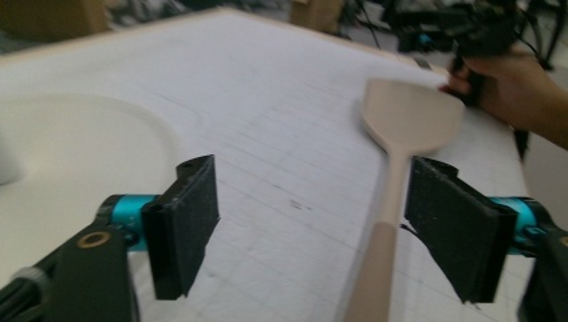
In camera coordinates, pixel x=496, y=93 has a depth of 337mm.
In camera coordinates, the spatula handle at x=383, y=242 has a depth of 184mm.
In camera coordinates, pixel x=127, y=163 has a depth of 195mm.
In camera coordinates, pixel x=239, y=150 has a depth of 238mm.
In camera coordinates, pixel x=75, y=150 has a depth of 197mm.
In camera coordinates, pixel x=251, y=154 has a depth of 236mm.
